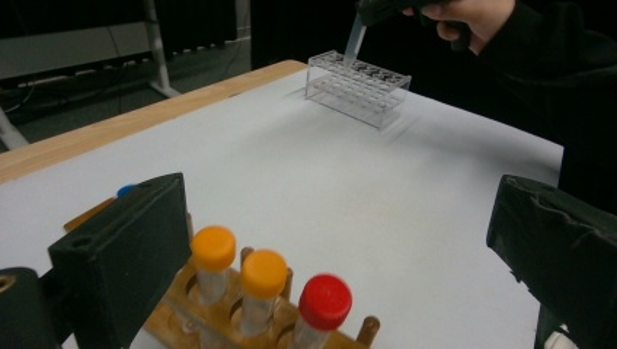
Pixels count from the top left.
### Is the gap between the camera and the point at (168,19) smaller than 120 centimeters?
no

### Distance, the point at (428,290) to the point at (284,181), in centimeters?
19.8 centimeters

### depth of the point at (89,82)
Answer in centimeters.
184.4 centimeters

